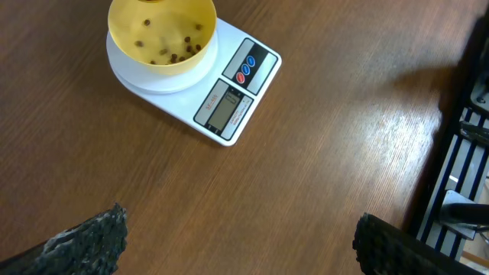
| the dark rack at pixel <466, 153> horizontal offset from tool tip | Right 30.8 centimeters. |
| remaining stroke from the gripper tips to the dark rack at pixel <466, 153> | 22.7 centimeters. |
